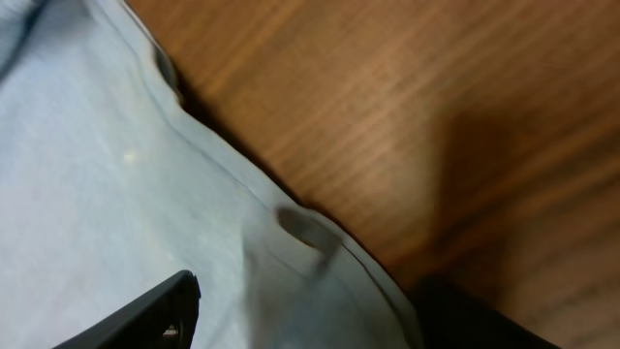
(1) Left or right of the gripper: the cloth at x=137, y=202?
1: left 2: right
Solution: 1: left
(2) How far does the TCP still need to travel forward to reach the level of the cloth?
1: 10 cm 2: 5 cm
Solution: 2: 5 cm
